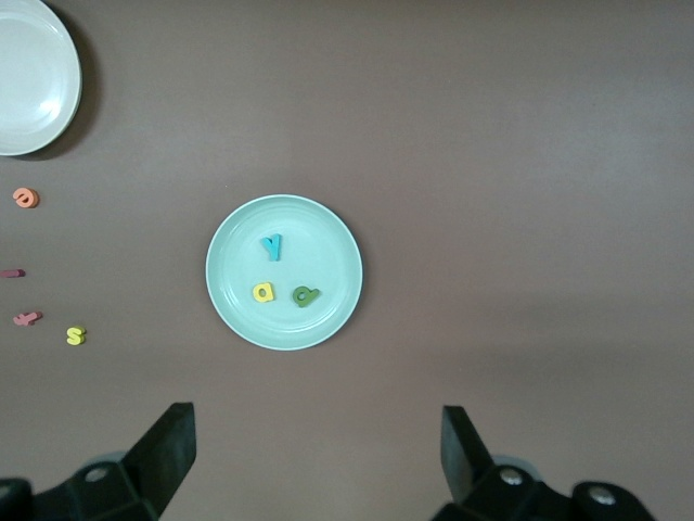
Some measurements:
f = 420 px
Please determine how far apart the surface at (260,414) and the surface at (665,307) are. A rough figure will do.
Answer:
22 in
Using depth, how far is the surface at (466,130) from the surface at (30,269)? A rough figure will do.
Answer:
24 in
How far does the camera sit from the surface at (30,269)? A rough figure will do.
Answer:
22 in
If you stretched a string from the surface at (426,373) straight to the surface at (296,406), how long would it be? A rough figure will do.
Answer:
7 in
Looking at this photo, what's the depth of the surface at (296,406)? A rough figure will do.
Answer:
23 in
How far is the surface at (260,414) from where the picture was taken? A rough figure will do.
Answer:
23 in
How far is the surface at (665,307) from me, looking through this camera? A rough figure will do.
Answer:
21 in
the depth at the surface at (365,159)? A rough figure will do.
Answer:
21 in
